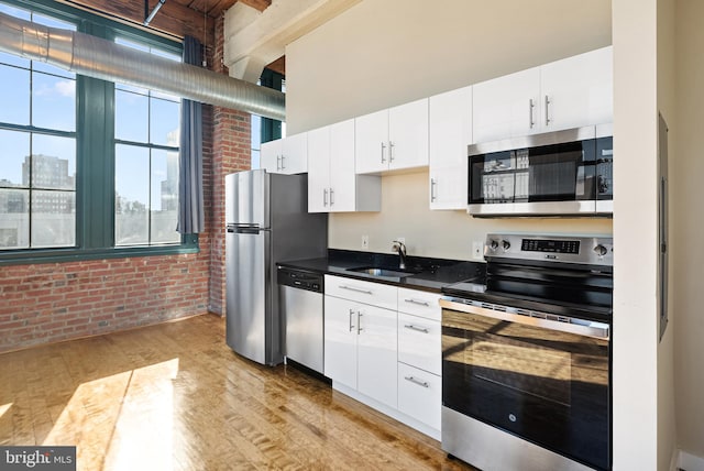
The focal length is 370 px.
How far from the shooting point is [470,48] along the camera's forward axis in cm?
280

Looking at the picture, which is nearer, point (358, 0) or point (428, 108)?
point (428, 108)

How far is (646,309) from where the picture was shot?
57.6 inches

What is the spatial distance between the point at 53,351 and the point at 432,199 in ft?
13.4

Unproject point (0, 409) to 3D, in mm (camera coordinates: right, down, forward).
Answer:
(-2478, 1229, 2619)

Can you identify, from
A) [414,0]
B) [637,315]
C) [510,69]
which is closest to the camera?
[637,315]

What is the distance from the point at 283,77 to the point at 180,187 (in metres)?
2.50

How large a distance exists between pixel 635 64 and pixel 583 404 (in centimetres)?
145

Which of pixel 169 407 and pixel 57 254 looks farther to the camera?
pixel 57 254

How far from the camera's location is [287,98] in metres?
4.45

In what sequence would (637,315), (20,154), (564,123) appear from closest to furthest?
1. (637,315)
2. (564,123)
3. (20,154)

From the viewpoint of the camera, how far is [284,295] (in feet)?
11.2

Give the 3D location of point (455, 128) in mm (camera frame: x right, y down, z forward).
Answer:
(688, -709, 2457)

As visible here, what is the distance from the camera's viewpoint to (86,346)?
399cm

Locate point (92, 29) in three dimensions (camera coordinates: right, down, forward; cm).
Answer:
(-298, -237, 428)

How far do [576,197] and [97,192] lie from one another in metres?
4.82

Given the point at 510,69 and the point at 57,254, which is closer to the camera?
the point at 510,69

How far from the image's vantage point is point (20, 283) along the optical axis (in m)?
3.88

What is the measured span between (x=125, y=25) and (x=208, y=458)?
4.91 meters

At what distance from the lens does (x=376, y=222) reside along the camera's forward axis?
3.49 meters

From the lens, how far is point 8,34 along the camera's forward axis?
3.18 m

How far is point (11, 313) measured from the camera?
3834mm

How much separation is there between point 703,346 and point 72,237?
220 inches
